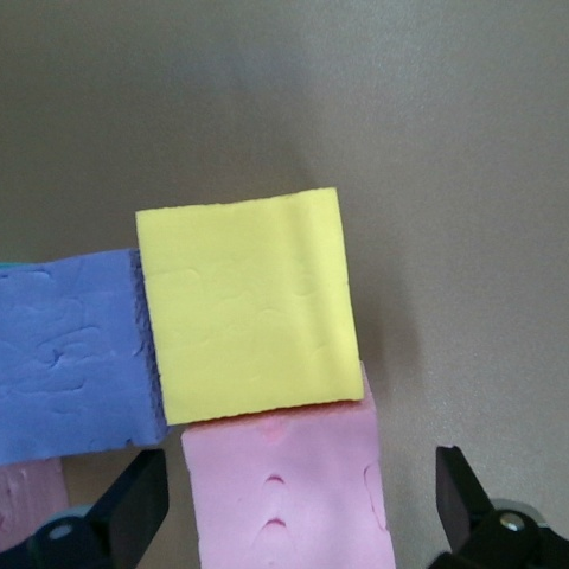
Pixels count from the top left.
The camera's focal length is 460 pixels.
In the real world, how wide is the yellow cube in cm? A rough figure will do. -> Roughly 6 cm.
Estimate how far the yellow cube near x=249, y=299 lies from the pink block near x=288, y=483 in the physical scene. (Unit: cm) A rough figure will do. -> Roughly 6 cm.
What is the distance between the camera and the pink block near x=288, y=483 in cm? A rough figure will do. -> Roughly 14 cm.
